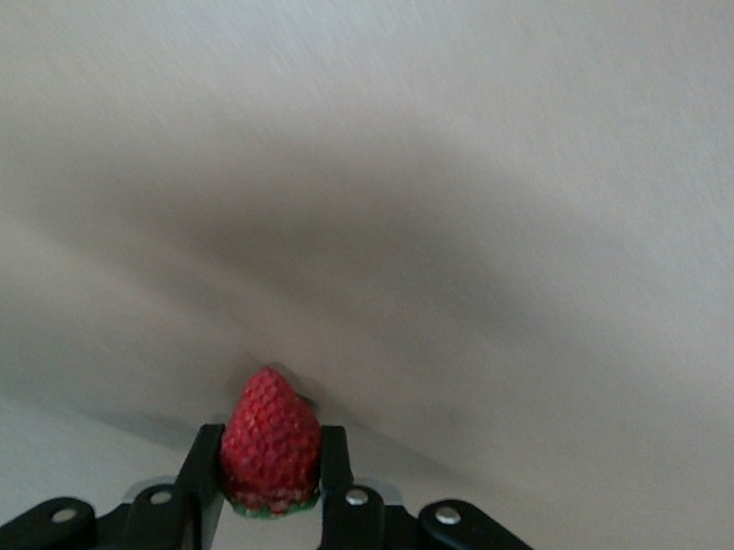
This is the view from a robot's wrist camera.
<question>Could a parallel gripper set to 1.5 cm close around the red strawberry? (Y/N)</question>
<answer>N.</answer>
